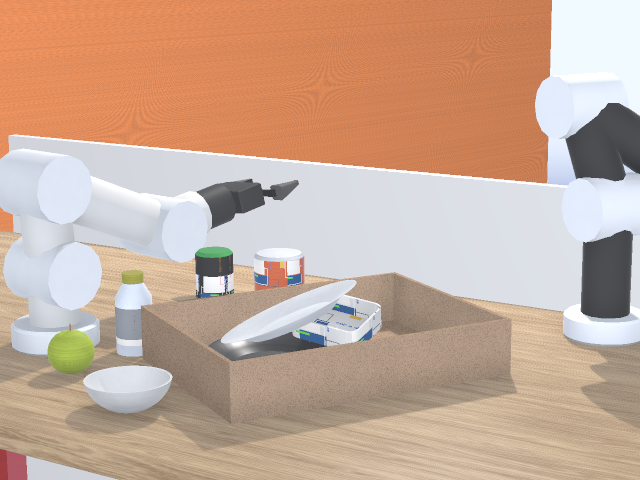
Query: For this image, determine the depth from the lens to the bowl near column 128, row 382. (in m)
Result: about 1.75 m
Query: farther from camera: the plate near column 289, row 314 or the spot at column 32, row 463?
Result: the spot at column 32, row 463
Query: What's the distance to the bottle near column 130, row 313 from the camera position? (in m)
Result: about 1.90 m
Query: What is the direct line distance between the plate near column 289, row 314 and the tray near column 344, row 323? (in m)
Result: about 0.08 m
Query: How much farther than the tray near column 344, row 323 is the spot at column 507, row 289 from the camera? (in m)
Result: about 0.36 m
